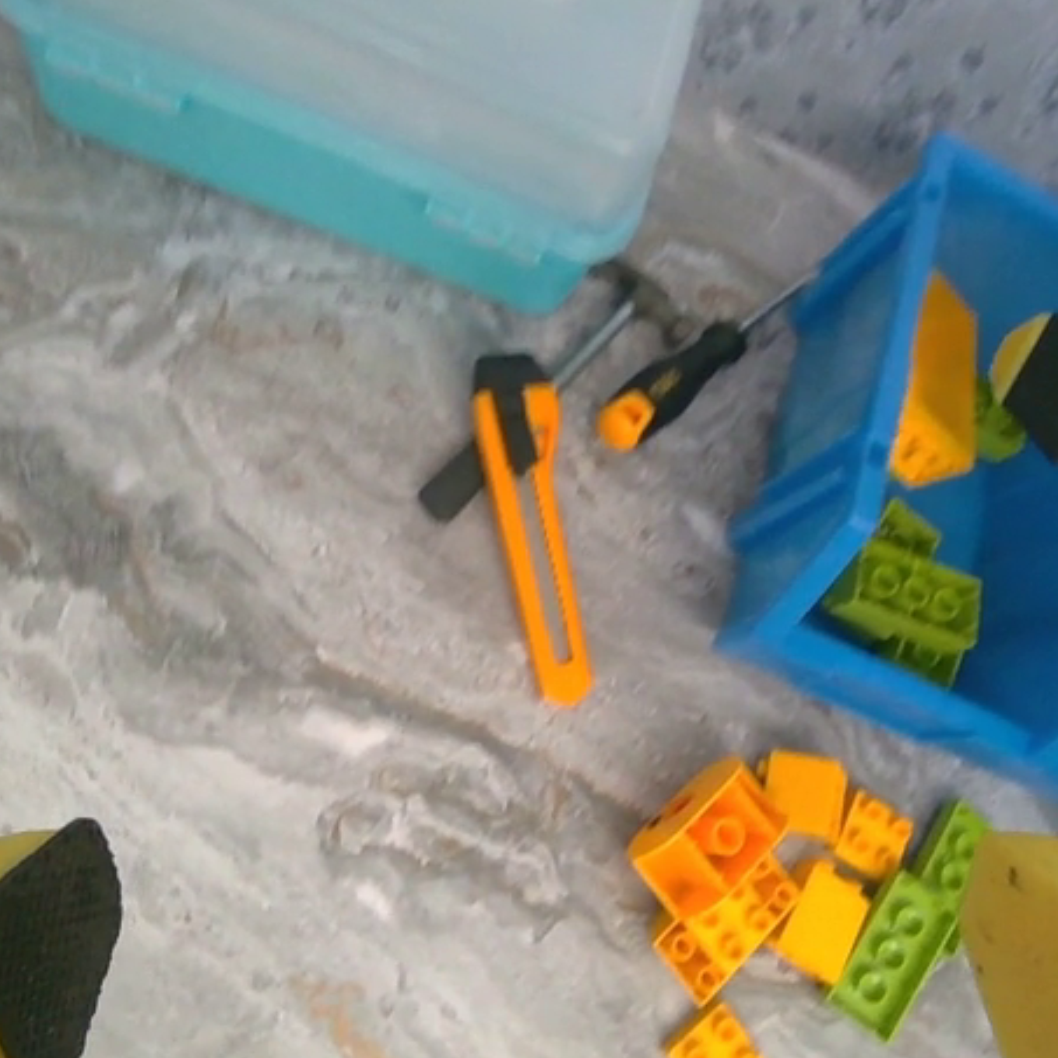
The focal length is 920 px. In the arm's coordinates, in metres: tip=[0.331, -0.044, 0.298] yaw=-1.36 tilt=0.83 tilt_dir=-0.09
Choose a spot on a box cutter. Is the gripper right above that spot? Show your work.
Box cutter: pixel (538, 538)
Spot straight below the gripper: (304, 869)
Offset right in the picture ≈ 0.089 m
Offset up in the picture ≈ 0.135 m
Picture right, in the arm's axes = (cos(yaw), sin(yaw)) = (cos(-1.36), sin(-1.36)) = (0.209, -0.978)
Picture up, in the arm's axes = (-sin(yaw), cos(yaw)) = (0.978, 0.209)
Move = offset right × picture right + offset up × picture up = 0.089 × (0.209, -0.978) + 0.135 × (0.978, 0.209) = (0.151, -0.059) m
Goal = tip + move = (0.331, -0.044) + (0.151, -0.059) = (0.482, -0.103) m
Distance to move = √(0.151² + (-0.059)²) = 0.162 m
Lined up (within 0.02 m)? 0.162 ≥ 0.02, so no
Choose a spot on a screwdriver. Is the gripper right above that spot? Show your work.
Screwdriver: pixel (685, 388)
Spot straight below the gripper: (304, 869)
Offset right in the picture ≈ 0.159 m
Offset up in the picture ≈ 0.213 m
Picture right, in the arm's axes = (cos(yaw), sin(yaw)) = (cos(-1.36), sin(-1.36)) = (0.209, -0.978)
Picture up, in the arm's axes = (-sin(yaw), cos(yaw)) = (0.978, 0.209)
Move = offset right × picture right + offset up × picture up = 0.159 × (0.209, -0.978) + 0.213 × (0.978, 0.209) = (0.242, -0.111) m
Goal = tip + move = (0.331, -0.044) + (0.242, -0.111) = (0.573, -0.155) m
Distance to move = √(0.242² + (-0.111)²) = 0.266 m
Lined up (within 0.02 m)? 0.266 ≥ 0.02, so no
